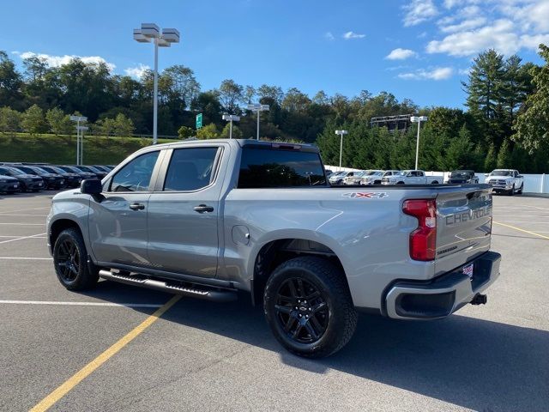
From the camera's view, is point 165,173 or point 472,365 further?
point 165,173

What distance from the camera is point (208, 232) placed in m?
4.54

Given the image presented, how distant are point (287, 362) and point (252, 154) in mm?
2128

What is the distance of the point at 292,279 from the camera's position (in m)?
4.03

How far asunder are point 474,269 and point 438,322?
103cm

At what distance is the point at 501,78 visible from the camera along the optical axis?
71.0m

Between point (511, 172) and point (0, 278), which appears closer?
point (0, 278)

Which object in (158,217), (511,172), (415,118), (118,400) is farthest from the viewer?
(415,118)

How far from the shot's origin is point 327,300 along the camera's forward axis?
3809mm

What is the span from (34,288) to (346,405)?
484cm

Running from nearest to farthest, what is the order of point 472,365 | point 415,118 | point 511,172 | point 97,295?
point 472,365 → point 97,295 → point 511,172 → point 415,118

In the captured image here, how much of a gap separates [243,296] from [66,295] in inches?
90.7

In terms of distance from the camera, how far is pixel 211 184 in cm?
464

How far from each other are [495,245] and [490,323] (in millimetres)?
5807

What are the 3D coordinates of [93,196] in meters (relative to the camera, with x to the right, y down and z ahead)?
(-2.29, -0.12, 5.69)

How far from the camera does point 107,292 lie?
243 inches

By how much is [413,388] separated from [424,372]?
1.19 ft

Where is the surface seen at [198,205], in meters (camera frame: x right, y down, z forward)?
(-0.78, 0.00, 4.61)

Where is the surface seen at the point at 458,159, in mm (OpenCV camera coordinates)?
(20772, -5278, 50969)

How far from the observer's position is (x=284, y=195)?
13.4ft

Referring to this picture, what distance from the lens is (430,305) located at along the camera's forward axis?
3.48 metres

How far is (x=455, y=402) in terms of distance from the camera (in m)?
3.32

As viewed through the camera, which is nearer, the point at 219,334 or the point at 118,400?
the point at 118,400
